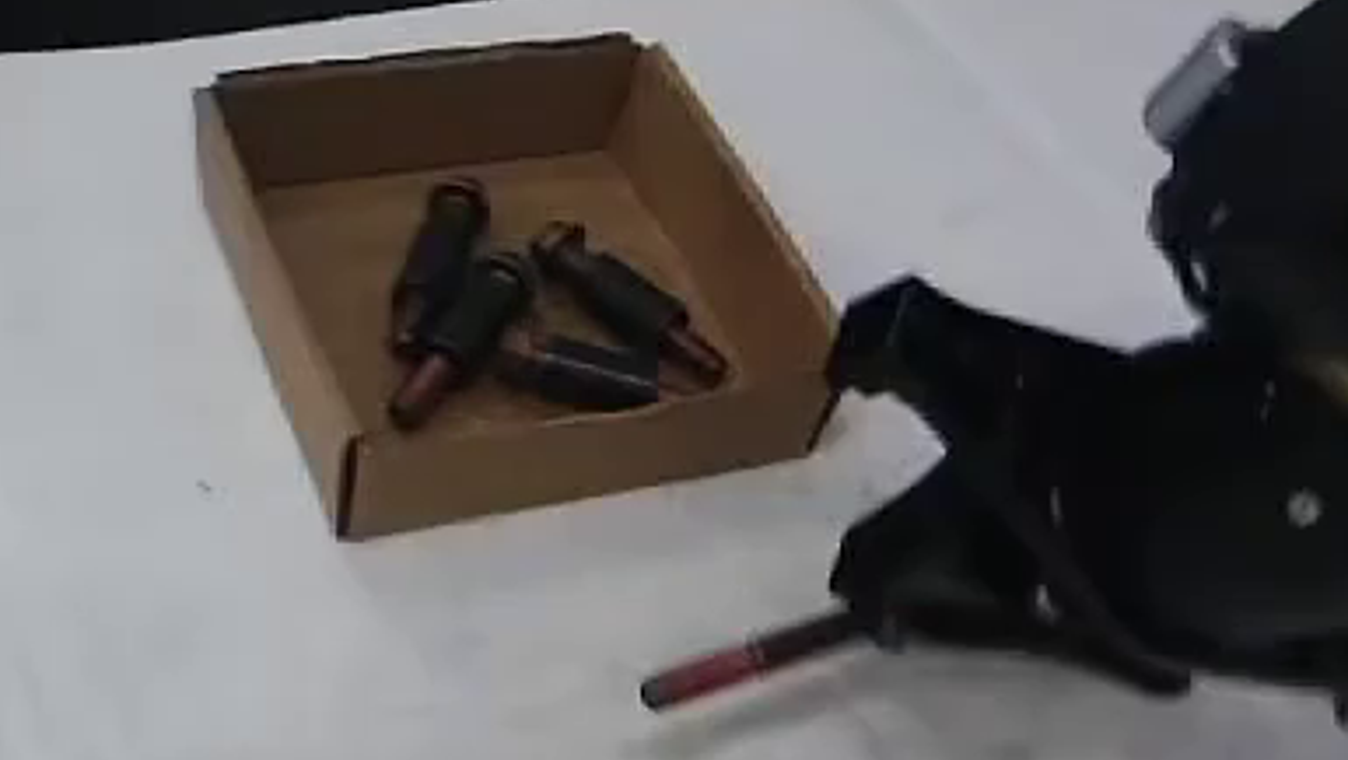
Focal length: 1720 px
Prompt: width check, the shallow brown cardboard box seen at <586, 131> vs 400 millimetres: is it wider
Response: No.

